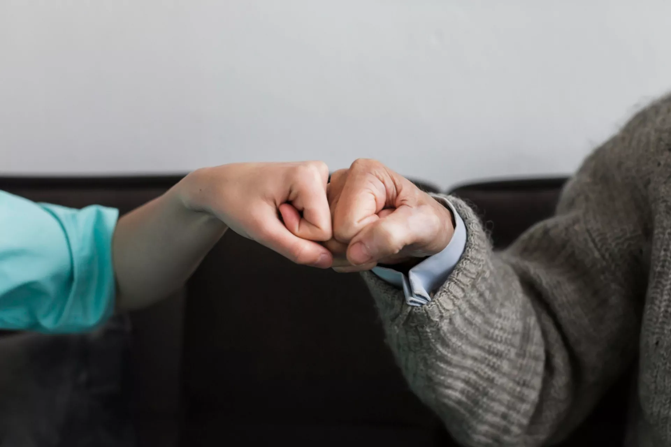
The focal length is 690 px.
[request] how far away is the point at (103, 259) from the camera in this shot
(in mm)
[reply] Roughly 676 millimeters from the viewpoint.
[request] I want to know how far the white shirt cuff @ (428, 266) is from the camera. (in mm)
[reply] Around 509 millimeters.
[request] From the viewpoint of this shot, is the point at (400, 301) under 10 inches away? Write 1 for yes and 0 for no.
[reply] 0
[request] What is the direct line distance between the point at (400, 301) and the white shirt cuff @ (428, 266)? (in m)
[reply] roughly 0.034 meters
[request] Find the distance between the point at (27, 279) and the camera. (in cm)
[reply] Roughly 62.8 centimeters from the viewpoint.
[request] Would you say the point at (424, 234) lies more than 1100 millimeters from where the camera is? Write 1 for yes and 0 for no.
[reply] 0
